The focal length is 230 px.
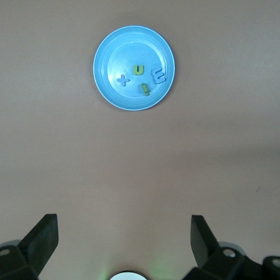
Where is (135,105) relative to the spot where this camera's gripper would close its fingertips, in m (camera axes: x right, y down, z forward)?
(0.000, -0.152, 0.409)

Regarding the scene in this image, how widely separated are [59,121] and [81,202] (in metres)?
0.237

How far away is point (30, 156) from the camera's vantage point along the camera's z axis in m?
0.628

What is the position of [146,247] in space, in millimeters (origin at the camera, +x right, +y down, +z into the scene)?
(20, 319, 668)

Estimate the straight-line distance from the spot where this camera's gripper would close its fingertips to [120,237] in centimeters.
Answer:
55.2

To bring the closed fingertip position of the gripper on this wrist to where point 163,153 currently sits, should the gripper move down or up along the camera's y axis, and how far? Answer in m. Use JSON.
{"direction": "up", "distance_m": 0.029}

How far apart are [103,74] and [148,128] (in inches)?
6.97

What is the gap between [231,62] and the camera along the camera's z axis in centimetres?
56.1

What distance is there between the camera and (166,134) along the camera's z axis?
23.67 inches

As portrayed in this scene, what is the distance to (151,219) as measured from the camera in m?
0.650

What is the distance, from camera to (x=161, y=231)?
65.6 centimetres

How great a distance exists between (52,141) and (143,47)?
34.6 centimetres

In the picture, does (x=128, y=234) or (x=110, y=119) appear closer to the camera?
(x=110, y=119)

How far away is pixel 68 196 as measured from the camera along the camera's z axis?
2.122 ft

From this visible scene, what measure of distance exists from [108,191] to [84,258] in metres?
0.240

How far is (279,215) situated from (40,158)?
69.2cm

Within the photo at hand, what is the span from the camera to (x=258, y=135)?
0.592 metres

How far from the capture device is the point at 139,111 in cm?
59.2

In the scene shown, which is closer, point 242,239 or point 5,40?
point 5,40

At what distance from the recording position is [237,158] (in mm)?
607

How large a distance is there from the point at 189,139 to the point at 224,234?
30.0 cm

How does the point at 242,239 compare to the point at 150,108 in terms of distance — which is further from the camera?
the point at 242,239

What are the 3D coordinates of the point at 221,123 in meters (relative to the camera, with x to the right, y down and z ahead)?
(0.213, -0.043, 0.590)

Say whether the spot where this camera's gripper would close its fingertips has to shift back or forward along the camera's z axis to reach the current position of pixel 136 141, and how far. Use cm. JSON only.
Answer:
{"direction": "forward", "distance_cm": 44.5}

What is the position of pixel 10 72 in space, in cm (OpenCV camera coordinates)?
(-34.0, -17.7, 58.7)
